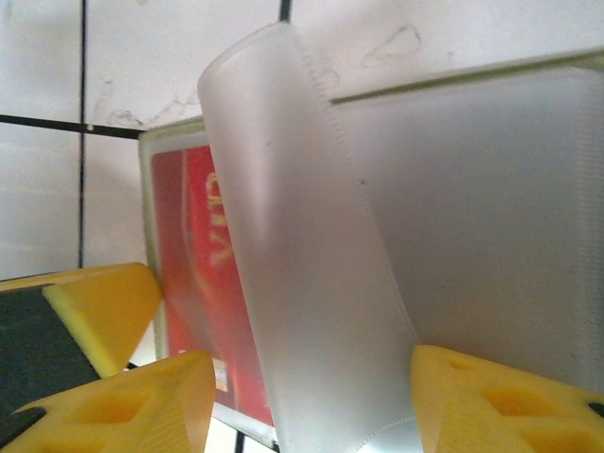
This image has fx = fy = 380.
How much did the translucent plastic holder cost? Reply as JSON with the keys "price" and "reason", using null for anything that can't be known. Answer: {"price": null, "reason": "The photo doesn't show what the plastic holder cost."}
how far is the frosted sleeve page at x=303, y=236 from the point at x=438, y=37 in real life Answer: 6.1 centimeters.
closer one? the point at x=163, y=321 / the point at x=412, y=389 Answer: The point at x=412, y=389.
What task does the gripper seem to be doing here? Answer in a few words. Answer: Turning a flexible plastic page
Find the distance between the frosted sleeve page at x=303, y=236 and the camera. Answer: 10.7 centimeters.
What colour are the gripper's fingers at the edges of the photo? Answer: Yellow-orange
How far into the scene is the point at x=438, y=37, counting from the camera? Answer: 9.2 centimeters.
